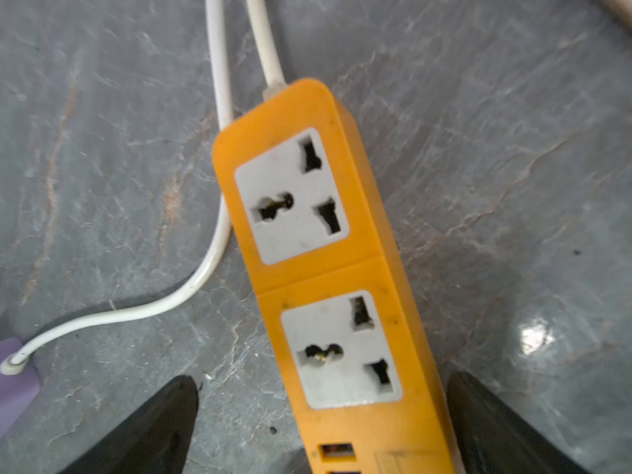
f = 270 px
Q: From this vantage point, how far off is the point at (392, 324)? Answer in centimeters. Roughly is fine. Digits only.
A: 8
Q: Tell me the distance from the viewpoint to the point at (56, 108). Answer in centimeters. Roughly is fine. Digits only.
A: 17
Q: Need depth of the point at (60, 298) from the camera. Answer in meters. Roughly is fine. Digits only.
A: 0.20
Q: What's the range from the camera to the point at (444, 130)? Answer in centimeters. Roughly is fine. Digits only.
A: 9
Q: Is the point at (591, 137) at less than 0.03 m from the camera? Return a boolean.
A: false
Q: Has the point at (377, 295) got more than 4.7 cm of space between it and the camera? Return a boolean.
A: true
